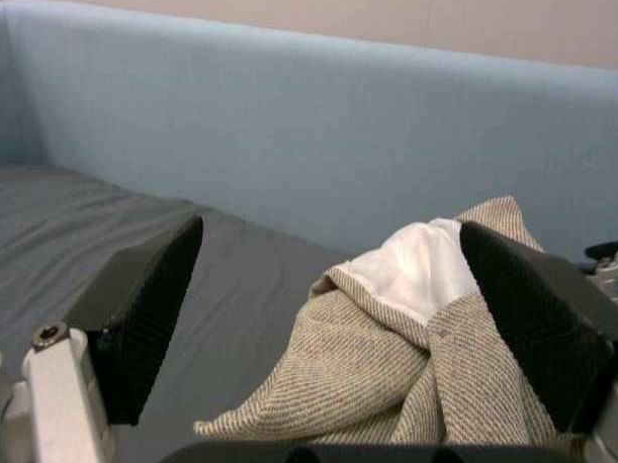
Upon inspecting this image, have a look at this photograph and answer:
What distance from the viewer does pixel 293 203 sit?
0.837 m

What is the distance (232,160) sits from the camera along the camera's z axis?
0.856 metres

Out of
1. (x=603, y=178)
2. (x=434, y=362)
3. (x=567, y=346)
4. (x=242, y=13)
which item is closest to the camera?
(x=567, y=346)

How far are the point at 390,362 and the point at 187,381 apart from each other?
25.4 cm

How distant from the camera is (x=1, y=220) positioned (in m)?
0.627

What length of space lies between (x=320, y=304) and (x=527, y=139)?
1.740ft

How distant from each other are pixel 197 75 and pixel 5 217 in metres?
0.467

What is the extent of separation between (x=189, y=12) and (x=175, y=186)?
1.255 ft

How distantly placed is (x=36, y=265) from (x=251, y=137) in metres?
0.480

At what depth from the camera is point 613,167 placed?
2.145ft

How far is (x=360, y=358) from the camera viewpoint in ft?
1.314

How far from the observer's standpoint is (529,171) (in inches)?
27.20

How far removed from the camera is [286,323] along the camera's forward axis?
50.9cm

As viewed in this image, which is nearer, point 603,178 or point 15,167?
point 603,178

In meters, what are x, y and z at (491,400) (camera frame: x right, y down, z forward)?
(0.172, 0.120, 0.313)

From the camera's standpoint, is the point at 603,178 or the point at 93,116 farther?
the point at 93,116

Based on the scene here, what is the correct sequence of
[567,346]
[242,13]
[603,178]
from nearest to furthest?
[567,346] → [603,178] → [242,13]

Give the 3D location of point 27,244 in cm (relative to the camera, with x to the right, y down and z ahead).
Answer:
(-49.6, 1.7, 56.8)

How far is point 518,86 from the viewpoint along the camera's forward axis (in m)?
0.674

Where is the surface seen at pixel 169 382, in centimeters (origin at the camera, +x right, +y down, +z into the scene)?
(-17.5, 14.2, 40.8)

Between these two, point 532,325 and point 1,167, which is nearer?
point 532,325

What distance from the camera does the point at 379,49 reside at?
2.439 ft

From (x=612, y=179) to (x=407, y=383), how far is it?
1.935 ft
